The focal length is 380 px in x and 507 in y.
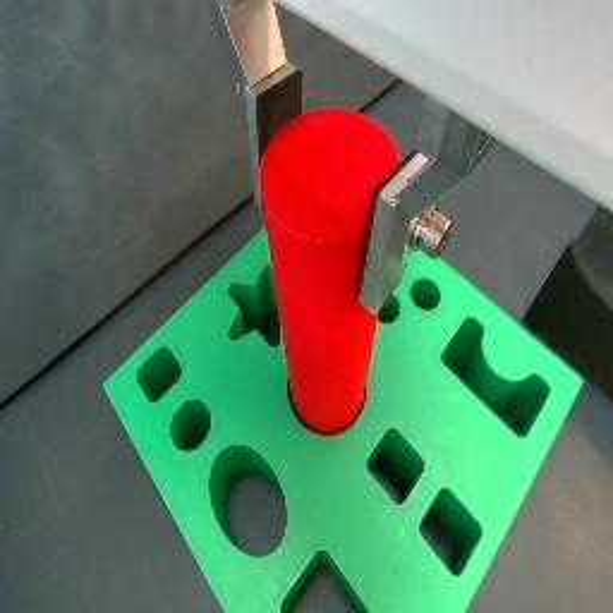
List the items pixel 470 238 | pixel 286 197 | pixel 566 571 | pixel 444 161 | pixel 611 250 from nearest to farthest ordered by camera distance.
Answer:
pixel 444 161, pixel 286 197, pixel 566 571, pixel 611 250, pixel 470 238

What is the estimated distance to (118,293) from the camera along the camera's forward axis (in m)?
0.341

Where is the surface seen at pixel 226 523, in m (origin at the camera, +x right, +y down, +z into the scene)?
(-0.048, 0.105, 0.244)

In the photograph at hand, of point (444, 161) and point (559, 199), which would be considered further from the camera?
point (559, 199)

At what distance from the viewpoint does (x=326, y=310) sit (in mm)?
143

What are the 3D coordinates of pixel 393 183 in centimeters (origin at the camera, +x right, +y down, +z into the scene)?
(2.9, -2.9, 11.3)

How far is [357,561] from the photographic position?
202 mm

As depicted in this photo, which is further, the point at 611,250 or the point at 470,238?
the point at 470,238

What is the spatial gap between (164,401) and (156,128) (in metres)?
0.200

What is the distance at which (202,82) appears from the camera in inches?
14.18

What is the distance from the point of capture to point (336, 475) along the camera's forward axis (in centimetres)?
22.2

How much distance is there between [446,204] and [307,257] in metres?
0.300

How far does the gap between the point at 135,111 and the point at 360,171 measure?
281 mm

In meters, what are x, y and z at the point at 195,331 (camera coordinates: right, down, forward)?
(-0.075, 0.012, 0.270)

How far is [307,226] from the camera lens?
0.398ft

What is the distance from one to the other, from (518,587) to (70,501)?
1.015 ft

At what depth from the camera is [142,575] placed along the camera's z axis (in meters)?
0.250

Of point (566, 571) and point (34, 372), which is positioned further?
point (34, 372)

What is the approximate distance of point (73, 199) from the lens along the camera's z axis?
1.036 ft

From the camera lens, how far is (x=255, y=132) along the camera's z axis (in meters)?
0.141

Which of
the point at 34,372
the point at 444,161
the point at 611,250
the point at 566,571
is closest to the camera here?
the point at 444,161

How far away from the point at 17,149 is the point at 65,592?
9.84 inches
